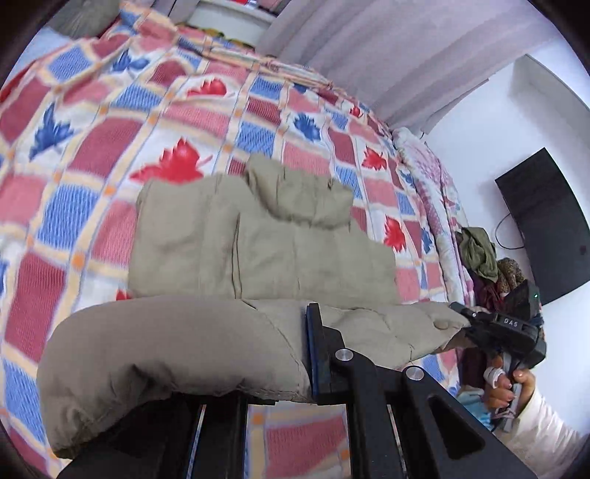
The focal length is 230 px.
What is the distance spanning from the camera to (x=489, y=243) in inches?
27.55

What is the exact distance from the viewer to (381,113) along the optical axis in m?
1.04

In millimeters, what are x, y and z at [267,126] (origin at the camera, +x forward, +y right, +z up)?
(498, -73, 307)

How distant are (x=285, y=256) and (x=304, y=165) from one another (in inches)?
11.32

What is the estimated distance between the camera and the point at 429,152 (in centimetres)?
104.4

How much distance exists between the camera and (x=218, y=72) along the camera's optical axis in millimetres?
461

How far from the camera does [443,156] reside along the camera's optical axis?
1120 mm

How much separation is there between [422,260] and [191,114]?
2.550 ft

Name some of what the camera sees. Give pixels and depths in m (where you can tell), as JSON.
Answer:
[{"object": "black screen", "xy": [545, 228]}, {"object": "grey curtain", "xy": [368, 48]}, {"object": "checked bed cover", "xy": [184, 110], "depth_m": 0.370}, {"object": "khaki padded jacket", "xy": [258, 239], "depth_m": 0.348}]

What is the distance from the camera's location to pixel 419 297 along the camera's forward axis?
57.2 centimetres

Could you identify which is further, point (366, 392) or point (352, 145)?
point (352, 145)

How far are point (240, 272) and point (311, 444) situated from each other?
29.7cm

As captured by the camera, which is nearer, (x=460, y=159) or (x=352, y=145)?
(x=352, y=145)

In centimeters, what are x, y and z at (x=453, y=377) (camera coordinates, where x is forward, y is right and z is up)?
(51.8, 50.1, -40.3)

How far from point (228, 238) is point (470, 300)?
0.85m

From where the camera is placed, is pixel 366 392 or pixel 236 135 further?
pixel 236 135

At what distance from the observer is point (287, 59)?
2.337 feet

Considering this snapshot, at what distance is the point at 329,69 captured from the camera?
0.76 m
